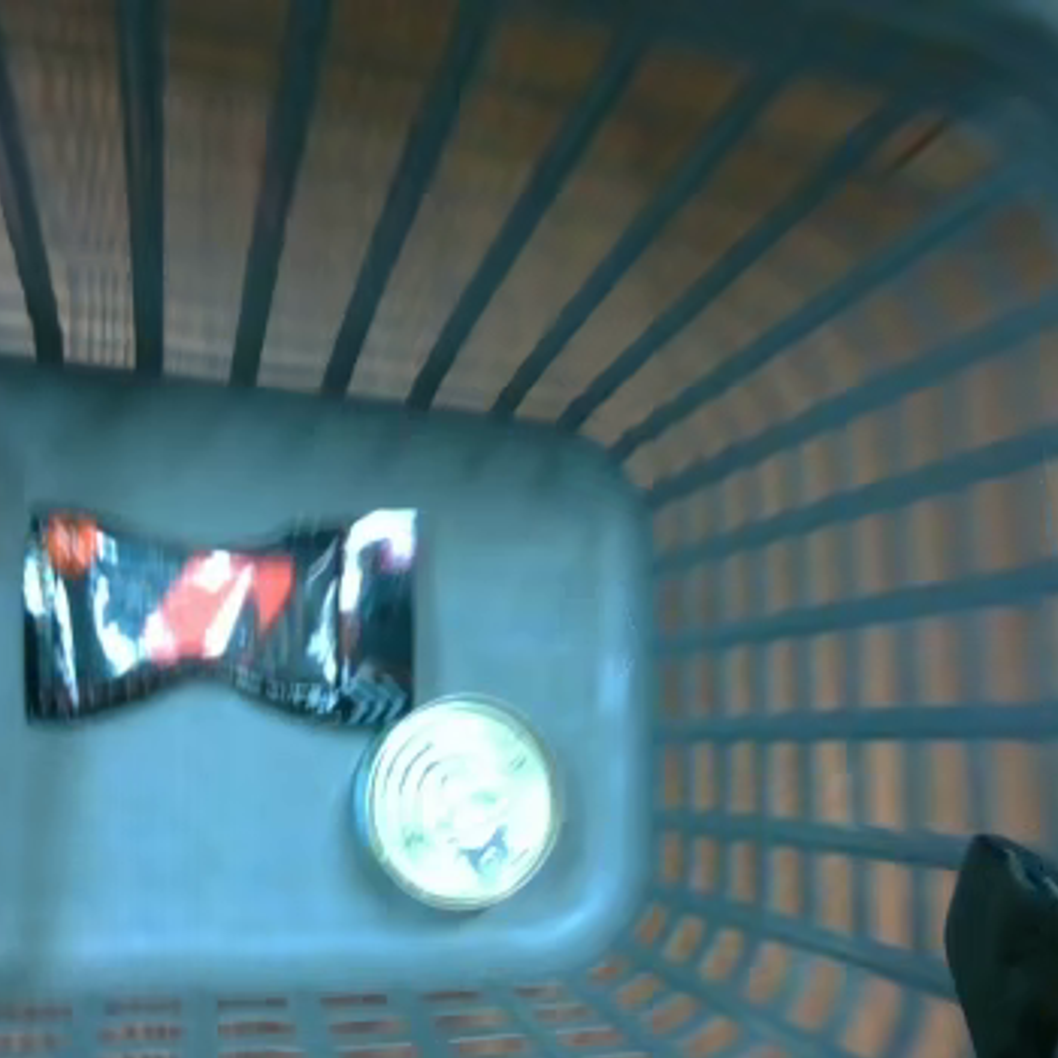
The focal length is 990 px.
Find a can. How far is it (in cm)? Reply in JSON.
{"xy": [454, 790], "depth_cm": 37.4}
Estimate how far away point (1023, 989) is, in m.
0.083
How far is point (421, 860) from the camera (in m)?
0.363
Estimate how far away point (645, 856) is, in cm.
40.2
